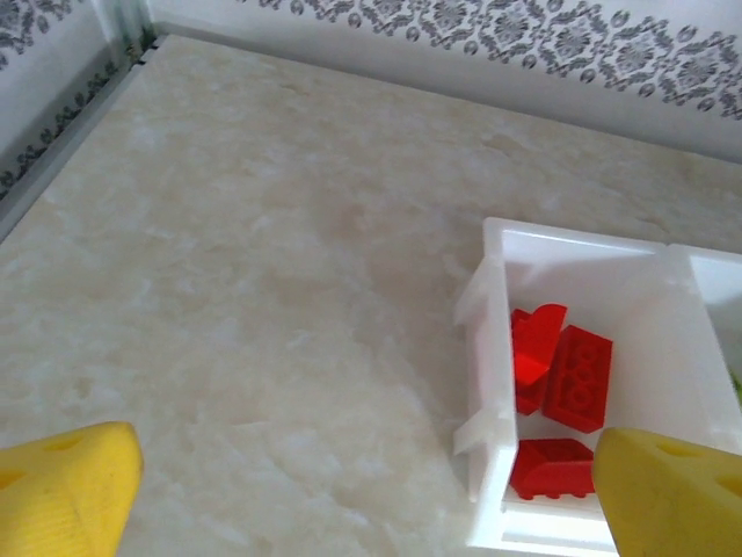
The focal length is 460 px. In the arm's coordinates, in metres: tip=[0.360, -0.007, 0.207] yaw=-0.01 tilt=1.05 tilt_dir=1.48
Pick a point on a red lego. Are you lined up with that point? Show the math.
Red lego: pixel (552, 469)
Going straight down, the gripper lands at: (314, 534)
Error right in the picture ≈ 0.128 m
Error up in the picture ≈ 0.031 m
Picture right, in the arm's axes = (cos(yaw), sin(yaw)) = (cos(-0.01), sin(-0.01)) = (1.000, -0.010)
Picture up, in the arm's axes = (-sin(yaw), cos(yaw)) = (0.010, 1.000)
Move = error right · picture right + error up · picture up = 0.128 · (1.000, -0.010) + 0.031 · (0.010, 1.000) = (0.128, 0.030) m
Goal = tip + move = (0.360, -0.007) + (0.128, 0.030) = (0.488, 0.023) m
Length of the move = √(0.128² + 0.030²) = 0.131 m
Lined up (within 0.02 m)? 0.131 ≥ 0.02, so no
